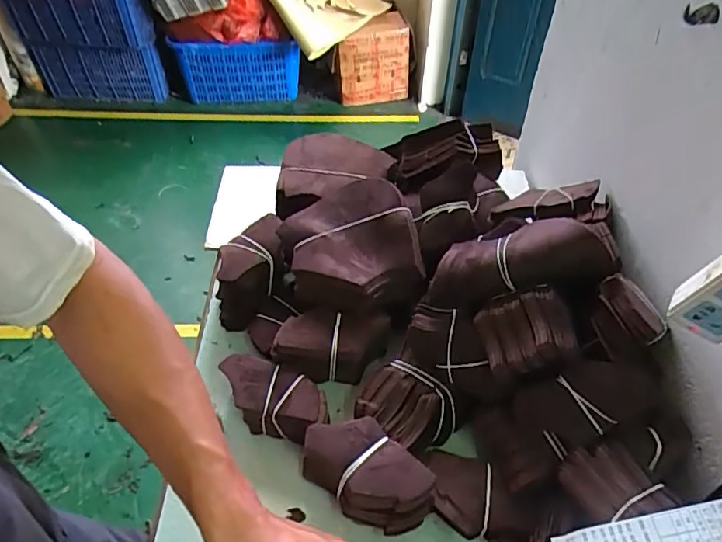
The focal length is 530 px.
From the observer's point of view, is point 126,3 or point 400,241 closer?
point 400,241

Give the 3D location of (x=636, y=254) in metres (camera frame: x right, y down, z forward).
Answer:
(0.332, -0.020, 0.638)

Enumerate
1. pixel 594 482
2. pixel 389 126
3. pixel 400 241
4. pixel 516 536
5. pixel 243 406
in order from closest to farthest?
pixel 594 482 → pixel 516 536 → pixel 243 406 → pixel 400 241 → pixel 389 126

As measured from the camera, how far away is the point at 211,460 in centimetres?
34.9

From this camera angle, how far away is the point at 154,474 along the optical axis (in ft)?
4.463

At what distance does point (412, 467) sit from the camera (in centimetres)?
52.9

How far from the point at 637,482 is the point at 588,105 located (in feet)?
1.942

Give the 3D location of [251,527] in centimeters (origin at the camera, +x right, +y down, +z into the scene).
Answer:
(-7.1, 16.7, 34.3)

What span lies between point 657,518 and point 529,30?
1988 mm

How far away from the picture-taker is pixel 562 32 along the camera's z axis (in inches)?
31.04

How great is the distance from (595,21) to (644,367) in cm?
48.9

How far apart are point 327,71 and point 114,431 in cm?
188.4

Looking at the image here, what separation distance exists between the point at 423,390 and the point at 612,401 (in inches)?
7.53

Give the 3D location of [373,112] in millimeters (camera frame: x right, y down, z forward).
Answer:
(61, -755, 2526)

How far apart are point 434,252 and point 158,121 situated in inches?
88.35

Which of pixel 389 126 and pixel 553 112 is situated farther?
pixel 389 126

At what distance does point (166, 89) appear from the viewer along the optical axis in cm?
254.3

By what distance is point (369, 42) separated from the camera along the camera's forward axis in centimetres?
238.1

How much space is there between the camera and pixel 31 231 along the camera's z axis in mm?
312

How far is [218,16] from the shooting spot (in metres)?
2.272

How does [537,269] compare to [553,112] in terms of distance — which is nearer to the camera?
[537,269]

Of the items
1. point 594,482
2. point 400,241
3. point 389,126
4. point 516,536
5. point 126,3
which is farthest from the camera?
point 389,126

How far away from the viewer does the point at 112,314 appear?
365 mm
